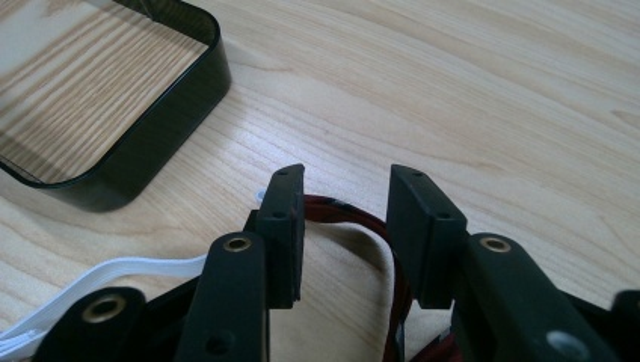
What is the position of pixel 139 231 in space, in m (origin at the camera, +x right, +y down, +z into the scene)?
(-0.074, 0.021, 0.134)

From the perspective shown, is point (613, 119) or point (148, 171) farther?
point (613, 119)

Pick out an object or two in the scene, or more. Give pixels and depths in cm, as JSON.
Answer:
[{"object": "white strap", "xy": [95, 278], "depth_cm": 12.1}, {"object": "dark red strap", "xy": [353, 214], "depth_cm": 13.3}]

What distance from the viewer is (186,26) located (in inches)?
6.36

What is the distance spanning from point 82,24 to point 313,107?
0.129m

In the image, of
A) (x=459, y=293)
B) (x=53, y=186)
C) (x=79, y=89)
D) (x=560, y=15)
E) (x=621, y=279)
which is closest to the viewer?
(x=459, y=293)

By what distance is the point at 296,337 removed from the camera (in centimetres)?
12.0

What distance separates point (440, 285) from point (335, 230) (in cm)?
6.4

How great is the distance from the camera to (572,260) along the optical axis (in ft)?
0.438

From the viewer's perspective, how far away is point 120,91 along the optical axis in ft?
0.502

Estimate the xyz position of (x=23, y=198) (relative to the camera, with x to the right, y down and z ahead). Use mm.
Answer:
(-127, 8, 139)

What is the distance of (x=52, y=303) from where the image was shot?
10.9 cm

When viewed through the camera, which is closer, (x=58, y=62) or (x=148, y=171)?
(x=148, y=171)

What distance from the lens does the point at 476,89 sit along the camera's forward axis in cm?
16.9

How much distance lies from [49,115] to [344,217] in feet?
0.461

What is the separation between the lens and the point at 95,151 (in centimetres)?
14.0

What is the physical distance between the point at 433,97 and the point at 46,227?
0.605 feet

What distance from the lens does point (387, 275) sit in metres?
0.129
